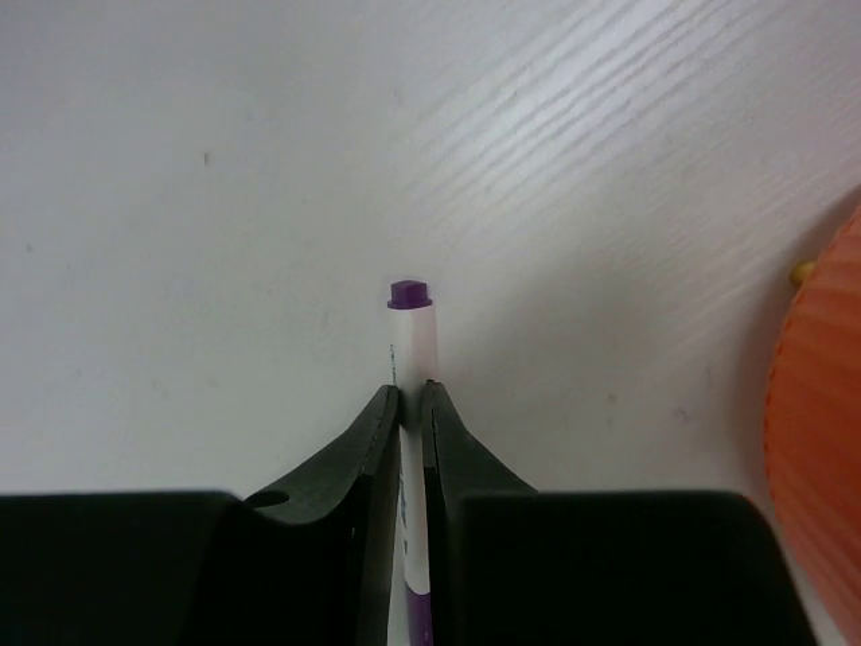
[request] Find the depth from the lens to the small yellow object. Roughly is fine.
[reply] Around 0.13 metres.
